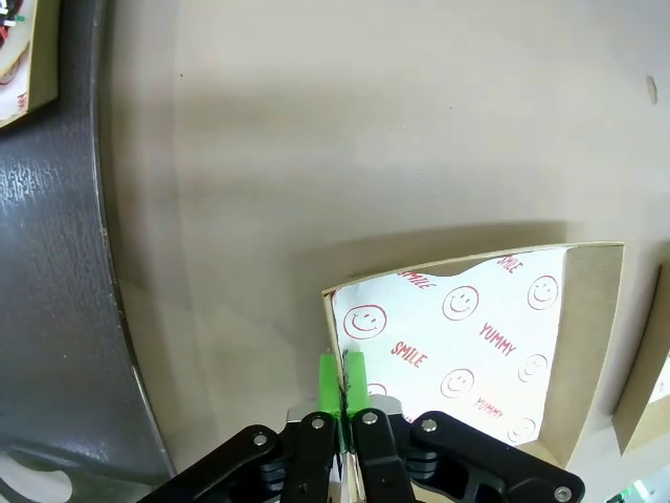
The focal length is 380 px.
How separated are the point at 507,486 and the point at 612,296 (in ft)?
0.380

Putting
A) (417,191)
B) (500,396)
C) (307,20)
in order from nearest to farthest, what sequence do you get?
(307,20) < (417,191) < (500,396)

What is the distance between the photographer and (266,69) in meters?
0.129

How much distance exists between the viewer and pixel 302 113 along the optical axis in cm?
13.5

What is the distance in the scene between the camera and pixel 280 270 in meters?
0.154

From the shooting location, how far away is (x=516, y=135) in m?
0.143

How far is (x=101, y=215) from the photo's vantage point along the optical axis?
136 mm

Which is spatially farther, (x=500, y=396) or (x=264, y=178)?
(x=500, y=396)

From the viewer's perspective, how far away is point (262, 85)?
0.131 m

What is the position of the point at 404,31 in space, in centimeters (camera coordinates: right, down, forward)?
(2.7, -8.7, 12.8)

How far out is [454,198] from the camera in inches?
5.88

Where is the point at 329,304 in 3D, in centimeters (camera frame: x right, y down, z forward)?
(-0.2, 1.7, 13.4)

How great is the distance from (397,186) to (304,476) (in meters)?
0.109

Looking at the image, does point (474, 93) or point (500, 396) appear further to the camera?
point (500, 396)

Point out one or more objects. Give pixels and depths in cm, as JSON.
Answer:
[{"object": "brown tray", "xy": [588, 356], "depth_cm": 15.3}]

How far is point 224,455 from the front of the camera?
0.276 feet

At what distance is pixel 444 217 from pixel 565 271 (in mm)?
72

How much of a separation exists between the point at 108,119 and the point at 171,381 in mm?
124
